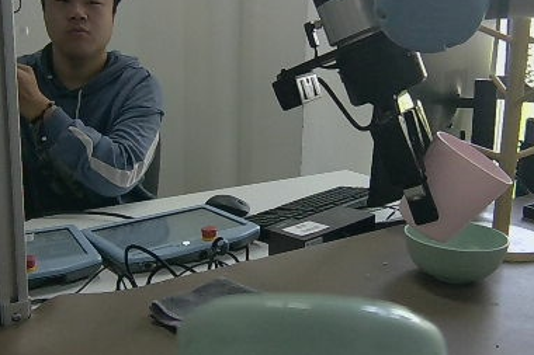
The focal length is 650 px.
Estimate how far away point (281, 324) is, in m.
0.098
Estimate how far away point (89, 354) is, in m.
0.651
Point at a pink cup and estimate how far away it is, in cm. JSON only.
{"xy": [465, 181], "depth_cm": 59.2}
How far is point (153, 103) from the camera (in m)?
1.533
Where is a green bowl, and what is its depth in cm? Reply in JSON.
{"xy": [465, 258], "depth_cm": 80.9}
